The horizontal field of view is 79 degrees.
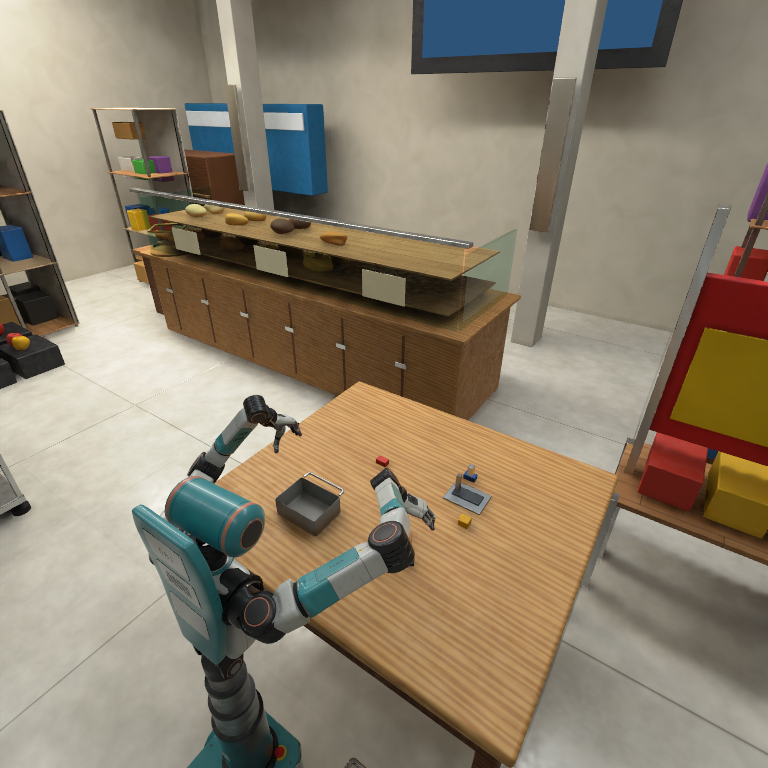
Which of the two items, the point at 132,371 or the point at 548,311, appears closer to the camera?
the point at 132,371

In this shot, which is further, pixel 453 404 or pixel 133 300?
pixel 133 300

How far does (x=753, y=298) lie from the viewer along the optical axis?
1.76 meters

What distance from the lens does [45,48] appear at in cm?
573.8

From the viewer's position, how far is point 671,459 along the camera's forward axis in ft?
7.05

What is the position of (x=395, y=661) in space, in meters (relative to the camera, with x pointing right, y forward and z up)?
(0.033, 1.328, -0.790)

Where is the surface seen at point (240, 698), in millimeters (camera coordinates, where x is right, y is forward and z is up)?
(-430, 1399, -943)

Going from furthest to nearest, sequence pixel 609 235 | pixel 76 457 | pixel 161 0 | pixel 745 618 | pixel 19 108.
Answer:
1. pixel 161 0
2. pixel 19 108
3. pixel 609 235
4. pixel 76 457
5. pixel 745 618

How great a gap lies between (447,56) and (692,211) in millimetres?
2930

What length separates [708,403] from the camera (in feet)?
6.54

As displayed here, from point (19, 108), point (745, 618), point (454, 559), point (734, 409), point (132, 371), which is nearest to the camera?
point (454, 559)

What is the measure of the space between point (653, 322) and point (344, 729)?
5203 millimetres

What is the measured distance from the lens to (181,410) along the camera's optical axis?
154.21 inches

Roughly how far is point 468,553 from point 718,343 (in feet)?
4.32

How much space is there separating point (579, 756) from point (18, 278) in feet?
25.21

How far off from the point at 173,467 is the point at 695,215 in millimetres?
5378

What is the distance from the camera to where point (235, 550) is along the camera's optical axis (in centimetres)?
108.6

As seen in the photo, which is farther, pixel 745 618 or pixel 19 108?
pixel 19 108

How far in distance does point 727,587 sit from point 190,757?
8.924 feet

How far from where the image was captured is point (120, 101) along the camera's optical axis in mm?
6587

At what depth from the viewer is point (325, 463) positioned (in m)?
2.05

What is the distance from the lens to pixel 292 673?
83.40 inches

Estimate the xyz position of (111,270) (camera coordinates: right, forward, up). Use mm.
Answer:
(-4174, 7145, 1739)
